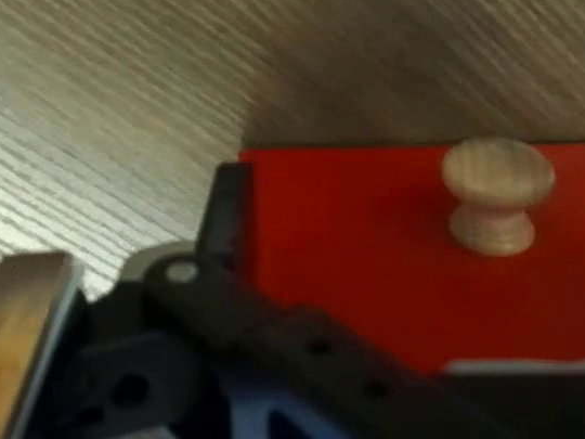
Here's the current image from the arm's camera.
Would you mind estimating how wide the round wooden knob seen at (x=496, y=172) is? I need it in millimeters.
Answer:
I'd say 20 millimeters.
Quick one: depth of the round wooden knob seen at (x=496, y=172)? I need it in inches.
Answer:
Its depth is about 7 inches.
